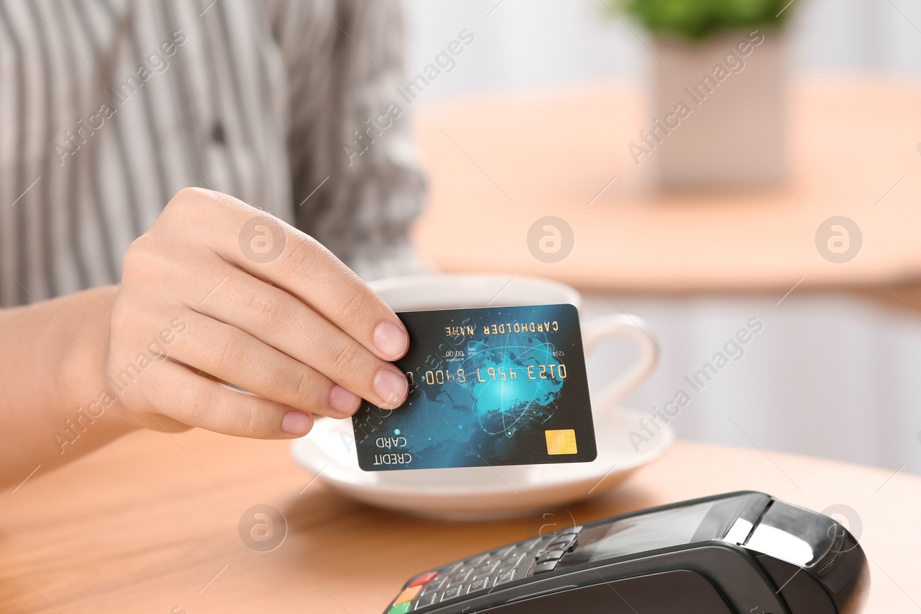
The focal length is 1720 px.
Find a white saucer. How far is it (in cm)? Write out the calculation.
Location: (478, 480)
Edges: (308, 469), (661, 455)
Size in the image = √((661 - 308)² + (469 - 455)²) = 353 px
Real size ≈ 14.3 cm
Depth = focal length · real size / size in the image = 1720 · 14.3 / 353 = 69.7 cm
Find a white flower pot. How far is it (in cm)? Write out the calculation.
Location: (716, 113)
Edges: (677, 189), (758, 31)
Size in the image = √((758 - 677)² + (189 - 31)²) = 178 px
Real size ≈ 13.0 cm
Depth = focal length · real size / size in the image = 1720 · 13.0 / 178 = 125.6 cm
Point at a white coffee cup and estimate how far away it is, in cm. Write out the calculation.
Location: (526, 296)
Edges: (376, 280), (655, 361)
Size in the image = √((655 - 376)² + (361 - 280)²) = 291 px
Real size ≈ 12.2 cm
Depth = focal length · real size / size in the image = 1720 · 12.2 / 291 = 72.1 cm
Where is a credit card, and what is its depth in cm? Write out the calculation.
Location: (486, 392)
Edges: (354, 429), (583, 365)
Size in the image = √((583 - 354)² + (429 - 365)²) = 238 px
Real size ≈ 8.4 cm
Depth = focal length · real size / size in the image = 1720 · 8.4 / 238 = 60.7 cm
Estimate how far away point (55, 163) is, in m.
0.951
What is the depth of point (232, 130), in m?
1.003
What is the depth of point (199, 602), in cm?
63.5
